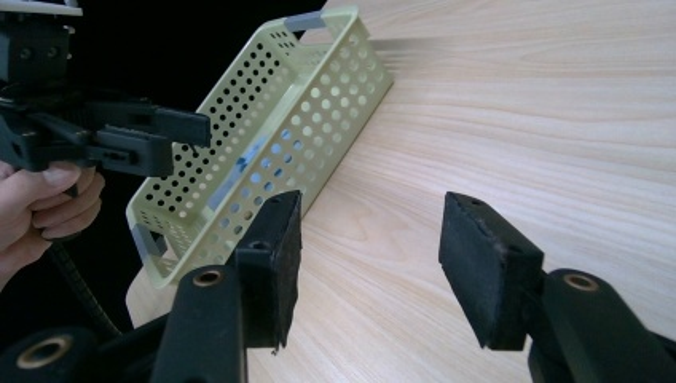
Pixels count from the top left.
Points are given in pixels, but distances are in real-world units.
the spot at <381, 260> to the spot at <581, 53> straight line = 8.0 inches
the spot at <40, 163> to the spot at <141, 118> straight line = 3.2 inches
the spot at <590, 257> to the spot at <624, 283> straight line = 0.7 inches
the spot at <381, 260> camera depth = 10.2 inches
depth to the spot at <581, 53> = 9.5 inches
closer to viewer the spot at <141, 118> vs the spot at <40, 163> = the spot at <40, 163>
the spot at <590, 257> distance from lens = 7.1 inches
